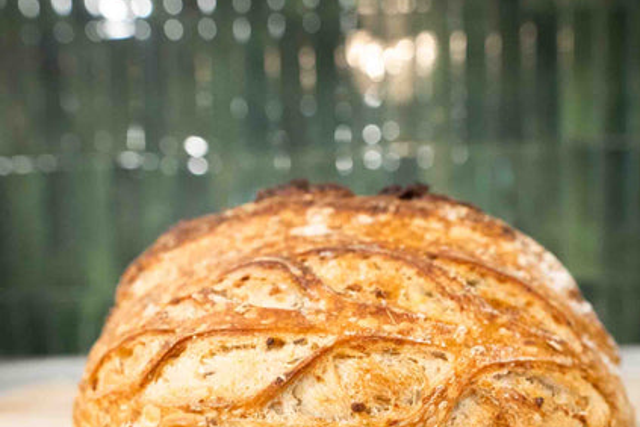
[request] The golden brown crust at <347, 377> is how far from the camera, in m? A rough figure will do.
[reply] 0.39 m
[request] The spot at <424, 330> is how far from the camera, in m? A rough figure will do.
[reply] 0.40 m
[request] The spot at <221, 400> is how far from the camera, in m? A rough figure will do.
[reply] 0.39 m
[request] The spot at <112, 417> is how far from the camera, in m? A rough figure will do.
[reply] 0.41 m
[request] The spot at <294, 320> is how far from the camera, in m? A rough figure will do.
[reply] 0.40 m
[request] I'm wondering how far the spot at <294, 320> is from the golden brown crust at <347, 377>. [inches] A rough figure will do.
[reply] 1 in
